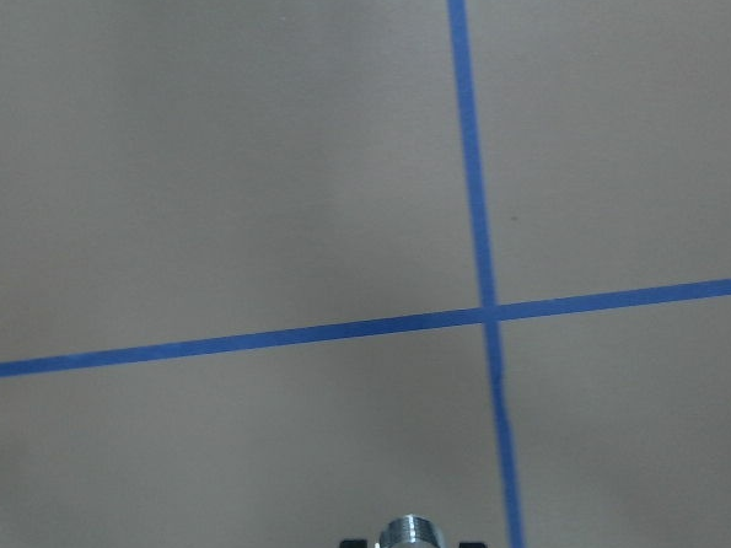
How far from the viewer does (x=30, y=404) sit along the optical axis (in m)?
0.378

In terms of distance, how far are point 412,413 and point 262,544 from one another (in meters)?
0.138

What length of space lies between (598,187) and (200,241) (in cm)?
24.3

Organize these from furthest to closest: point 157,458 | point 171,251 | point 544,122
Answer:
point 157,458 → point 171,251 → point 544,122

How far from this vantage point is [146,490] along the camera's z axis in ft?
1.259

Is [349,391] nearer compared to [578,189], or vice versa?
[578,189]

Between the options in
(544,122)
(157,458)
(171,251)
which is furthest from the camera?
(157,458)

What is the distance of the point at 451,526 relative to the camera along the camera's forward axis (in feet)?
1.232

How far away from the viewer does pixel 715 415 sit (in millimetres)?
354

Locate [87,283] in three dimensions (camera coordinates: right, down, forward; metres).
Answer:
(-0.177, 0.006, 0.361)

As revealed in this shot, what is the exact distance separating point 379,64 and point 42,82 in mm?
205

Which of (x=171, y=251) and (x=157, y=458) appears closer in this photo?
(x=171, y=251)

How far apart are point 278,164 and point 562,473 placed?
265 mm

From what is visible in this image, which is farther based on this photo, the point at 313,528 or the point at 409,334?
the point at 313,528

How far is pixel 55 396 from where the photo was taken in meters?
0.376

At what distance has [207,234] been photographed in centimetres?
35.1

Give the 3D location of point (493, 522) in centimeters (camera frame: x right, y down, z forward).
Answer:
(8.4, 16.3, 37.3)

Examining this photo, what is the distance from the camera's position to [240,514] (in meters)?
0.383

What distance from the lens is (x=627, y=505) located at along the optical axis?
0.367m

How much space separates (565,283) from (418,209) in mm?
100

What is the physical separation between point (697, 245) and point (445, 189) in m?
0.153

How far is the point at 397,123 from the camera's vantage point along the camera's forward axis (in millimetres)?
334

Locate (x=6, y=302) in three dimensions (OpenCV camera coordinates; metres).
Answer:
(-0.233, 0.019, 0.367)
